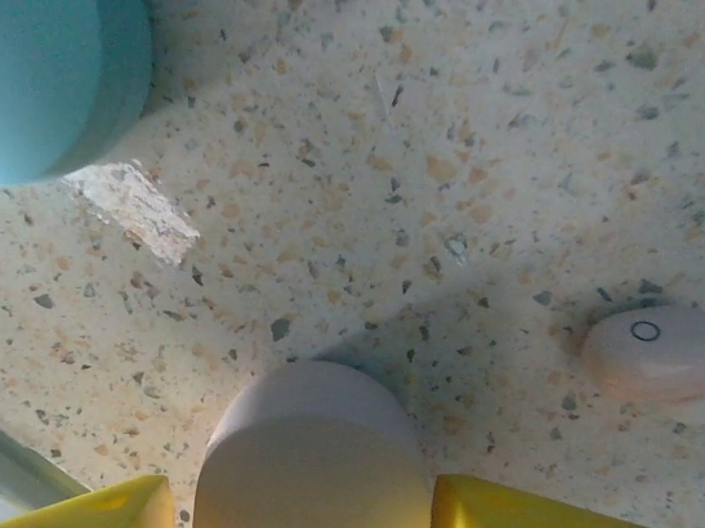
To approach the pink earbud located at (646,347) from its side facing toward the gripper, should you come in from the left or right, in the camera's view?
left

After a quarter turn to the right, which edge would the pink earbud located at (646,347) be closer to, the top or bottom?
bottom

